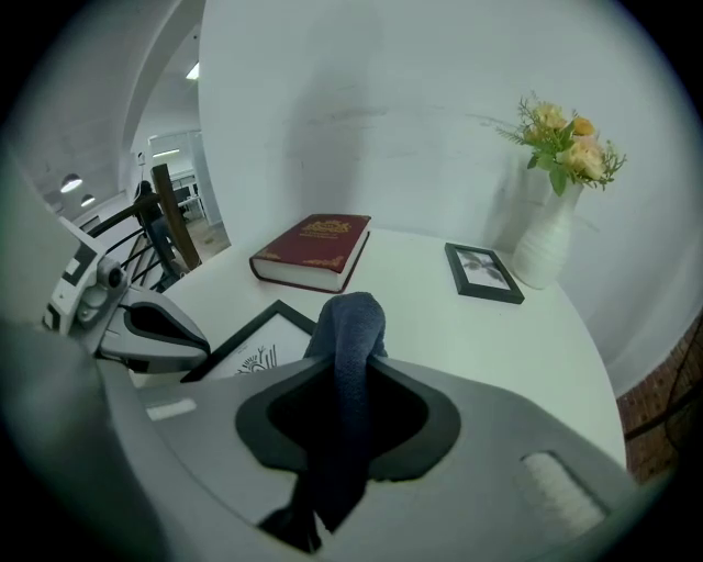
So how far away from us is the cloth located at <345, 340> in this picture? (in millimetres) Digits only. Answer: 99
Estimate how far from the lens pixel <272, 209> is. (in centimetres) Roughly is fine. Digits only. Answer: 52
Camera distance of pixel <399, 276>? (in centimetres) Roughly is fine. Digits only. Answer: 26
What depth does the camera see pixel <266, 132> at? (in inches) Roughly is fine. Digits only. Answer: 15
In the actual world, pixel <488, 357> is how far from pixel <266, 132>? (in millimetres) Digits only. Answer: 698
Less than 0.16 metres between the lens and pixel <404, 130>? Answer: no
